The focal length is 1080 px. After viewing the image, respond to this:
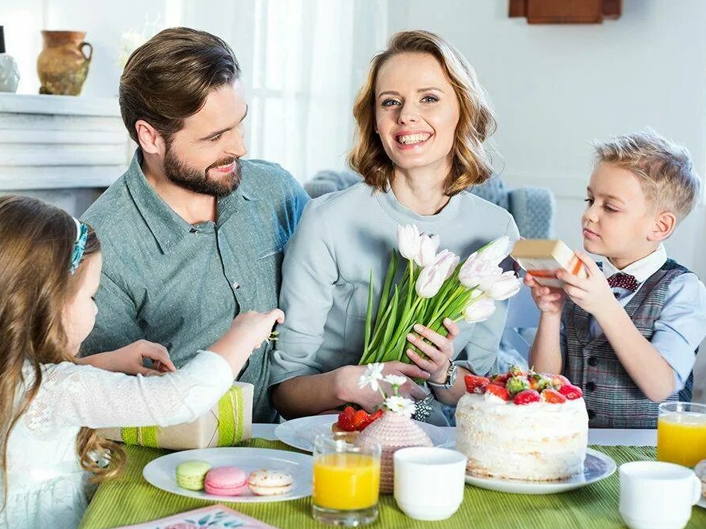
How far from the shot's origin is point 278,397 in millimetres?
2092

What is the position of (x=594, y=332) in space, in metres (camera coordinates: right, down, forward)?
(0.46, 0.13, 2.04)

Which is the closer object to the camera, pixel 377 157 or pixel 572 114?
pixel 377 157

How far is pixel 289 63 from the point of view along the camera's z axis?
444cm

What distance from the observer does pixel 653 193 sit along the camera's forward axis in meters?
1.98

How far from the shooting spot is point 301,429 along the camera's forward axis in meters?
1.71

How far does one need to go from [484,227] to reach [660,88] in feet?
9.18

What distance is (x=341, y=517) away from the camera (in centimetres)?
131

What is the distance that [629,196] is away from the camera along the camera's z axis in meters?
1.98

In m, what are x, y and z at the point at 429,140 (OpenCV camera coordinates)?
(0.14, -0.23, 2.00)

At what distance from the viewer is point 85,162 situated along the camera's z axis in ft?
11.5

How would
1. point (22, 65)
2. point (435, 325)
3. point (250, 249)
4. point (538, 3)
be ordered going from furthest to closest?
1. point (538, 3)
2. point (22, 65)
3. point (250, 249)
4. point (435, 325)

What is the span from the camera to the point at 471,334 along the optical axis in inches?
83.8

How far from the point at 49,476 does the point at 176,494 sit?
0.21 metres

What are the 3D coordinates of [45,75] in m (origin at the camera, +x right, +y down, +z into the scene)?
(-1.01, -0.62, 3.51)

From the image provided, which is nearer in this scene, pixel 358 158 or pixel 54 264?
pixel 54 264

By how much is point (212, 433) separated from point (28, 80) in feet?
8.58

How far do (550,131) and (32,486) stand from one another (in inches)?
144

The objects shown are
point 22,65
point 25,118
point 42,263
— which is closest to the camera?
point 42,263

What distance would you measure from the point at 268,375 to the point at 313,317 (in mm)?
204

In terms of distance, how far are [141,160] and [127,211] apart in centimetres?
16

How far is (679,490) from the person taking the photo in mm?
1294

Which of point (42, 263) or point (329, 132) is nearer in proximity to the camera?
point (42, 263)
